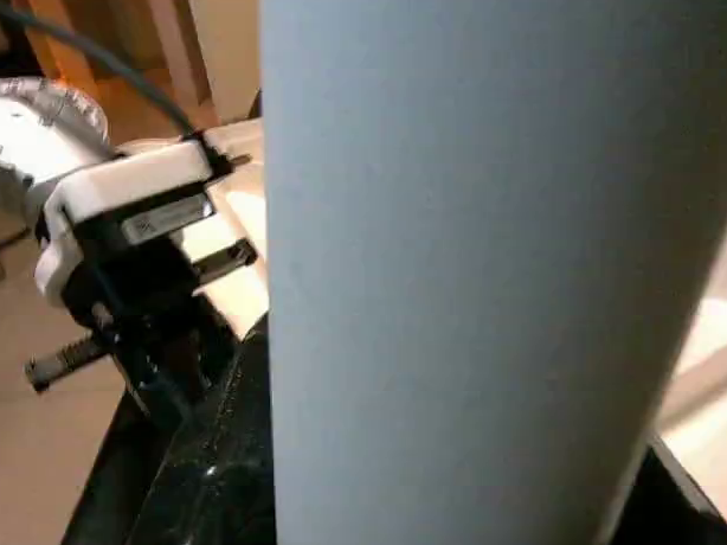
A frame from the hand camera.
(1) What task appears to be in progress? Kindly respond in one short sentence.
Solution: A robot appears to be holding or handling a large, smooth object close to the camera.
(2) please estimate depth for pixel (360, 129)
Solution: 4.2 cm
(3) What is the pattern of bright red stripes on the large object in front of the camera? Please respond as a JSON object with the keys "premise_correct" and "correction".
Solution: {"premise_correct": false, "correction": "The large object has no bright red stripes; its surface is plain and pale grey."}
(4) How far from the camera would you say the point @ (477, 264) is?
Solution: 4.5 cm
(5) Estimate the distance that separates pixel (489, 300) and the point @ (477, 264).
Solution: 0.4 cm
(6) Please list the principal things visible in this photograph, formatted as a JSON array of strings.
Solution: ["large smooth pale grey object", "white and black mechanical device resembling part of a robot arm", "dark cable", "glossy black parts at the lower edge", "pale surface", "brown upright forms in the background"]
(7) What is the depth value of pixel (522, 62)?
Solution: 3.8 cm
